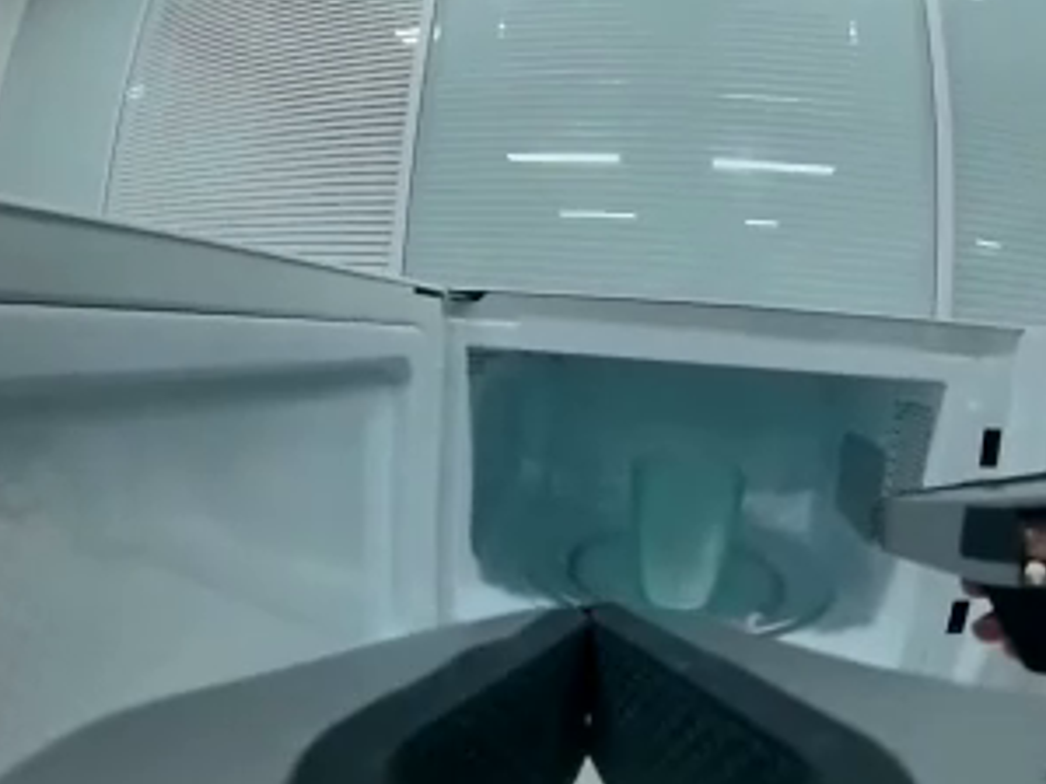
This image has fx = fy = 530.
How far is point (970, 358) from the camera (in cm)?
25.3
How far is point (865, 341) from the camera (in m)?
0.265
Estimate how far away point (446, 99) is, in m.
1.043
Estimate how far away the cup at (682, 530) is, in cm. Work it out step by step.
True size ≈ 6.4 cm
Endpoints: (634, 530), (732, 530)
Apparent size = 732 - 634 = 98 px
Distance = focal length · true size / apparent size = 530 · 6.4 / 98 = 34.6 cm
